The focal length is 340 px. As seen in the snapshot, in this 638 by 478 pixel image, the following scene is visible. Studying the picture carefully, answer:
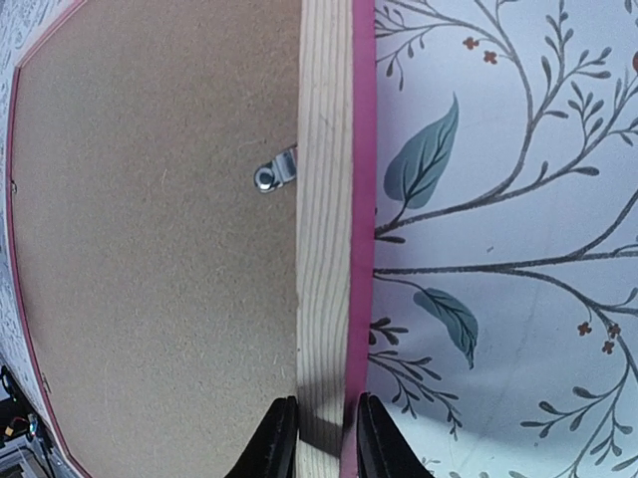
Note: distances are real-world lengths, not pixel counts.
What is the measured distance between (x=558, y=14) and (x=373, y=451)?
0.399 feet

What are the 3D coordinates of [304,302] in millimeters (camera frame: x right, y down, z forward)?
(-4, 16, 85)

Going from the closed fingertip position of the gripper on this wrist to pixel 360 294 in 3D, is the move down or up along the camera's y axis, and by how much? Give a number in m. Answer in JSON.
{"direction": "up", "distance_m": 0.037}

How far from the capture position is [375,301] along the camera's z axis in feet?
0.321

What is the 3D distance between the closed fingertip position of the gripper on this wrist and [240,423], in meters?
0.044

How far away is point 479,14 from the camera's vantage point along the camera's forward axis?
0.073m

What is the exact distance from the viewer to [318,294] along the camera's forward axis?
0.084 metres

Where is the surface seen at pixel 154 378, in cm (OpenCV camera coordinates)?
(-7.7, 6.5, 13.5)

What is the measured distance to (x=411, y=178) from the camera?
8.9cm

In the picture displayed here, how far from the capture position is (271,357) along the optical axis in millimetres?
105

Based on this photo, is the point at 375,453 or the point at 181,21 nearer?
the point at 375,453

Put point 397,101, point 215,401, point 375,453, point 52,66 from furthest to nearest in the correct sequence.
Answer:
point 52,66 → point 215,401 → point 397,101 → point 375,453

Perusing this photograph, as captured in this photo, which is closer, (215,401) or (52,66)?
(215,401)

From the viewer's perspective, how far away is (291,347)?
0.333 ft

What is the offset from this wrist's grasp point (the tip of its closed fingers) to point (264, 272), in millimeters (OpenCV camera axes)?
(-18, -42, 8)

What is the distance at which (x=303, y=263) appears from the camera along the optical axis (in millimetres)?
84

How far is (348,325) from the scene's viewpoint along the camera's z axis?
0.269 ft

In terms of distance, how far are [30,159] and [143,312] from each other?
17.2 centimetres

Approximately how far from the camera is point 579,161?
0.069m

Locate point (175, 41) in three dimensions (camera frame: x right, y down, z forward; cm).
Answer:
(-5.5, -7.5, 10.7)

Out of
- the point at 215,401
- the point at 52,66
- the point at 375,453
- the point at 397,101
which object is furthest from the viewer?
the point at 52,66

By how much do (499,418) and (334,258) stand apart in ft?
0.237

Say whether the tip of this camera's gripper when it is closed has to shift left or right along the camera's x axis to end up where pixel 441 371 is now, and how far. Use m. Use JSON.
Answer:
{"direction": "right", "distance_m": 0.034}

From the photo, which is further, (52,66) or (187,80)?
(52,66)

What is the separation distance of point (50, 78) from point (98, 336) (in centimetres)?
17.1

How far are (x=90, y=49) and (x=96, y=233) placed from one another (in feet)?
0.333

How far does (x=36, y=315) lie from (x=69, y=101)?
0.185 metres
